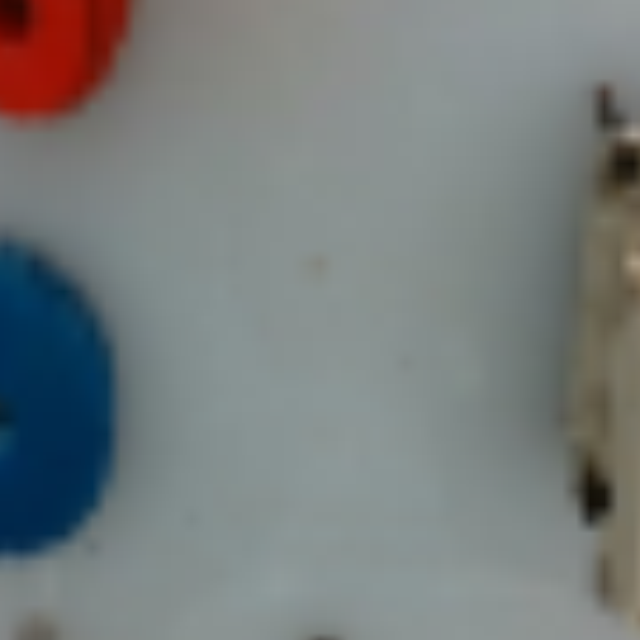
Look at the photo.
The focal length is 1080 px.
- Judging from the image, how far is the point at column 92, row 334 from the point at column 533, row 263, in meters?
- 0.126 m.
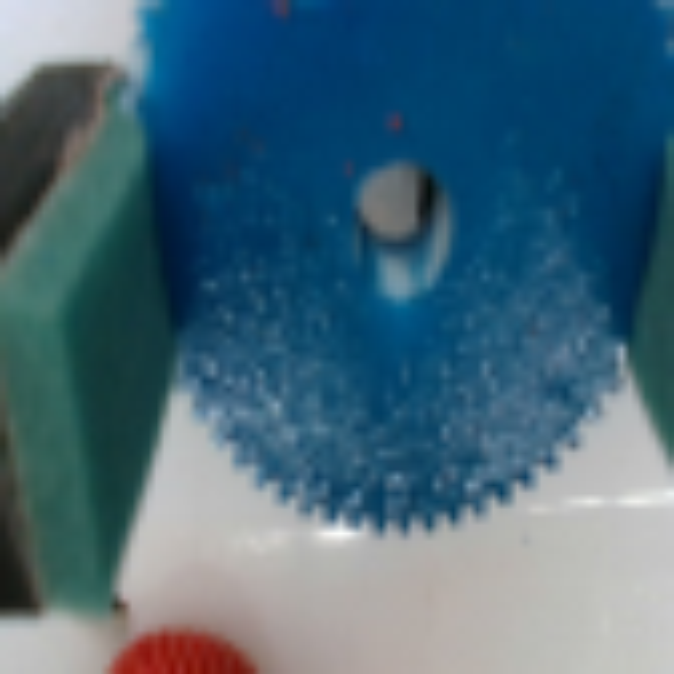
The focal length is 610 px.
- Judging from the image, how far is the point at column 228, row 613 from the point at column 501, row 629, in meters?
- 0.176 m.
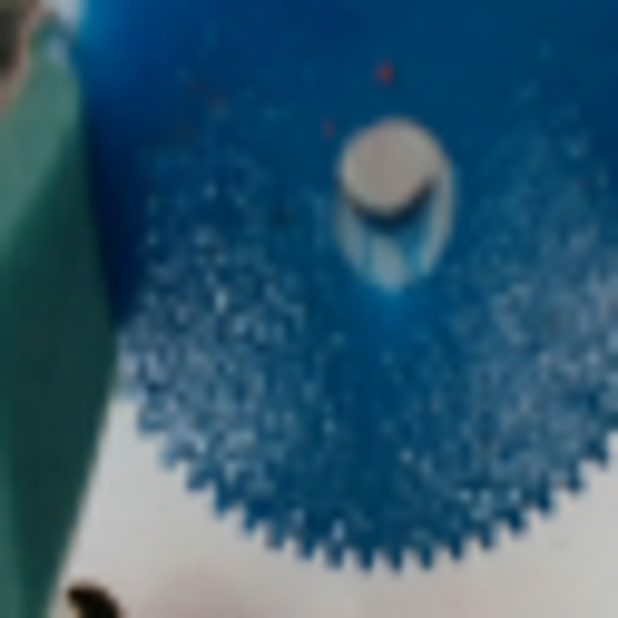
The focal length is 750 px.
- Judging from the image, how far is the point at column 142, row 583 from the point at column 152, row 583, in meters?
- 0.005 m.
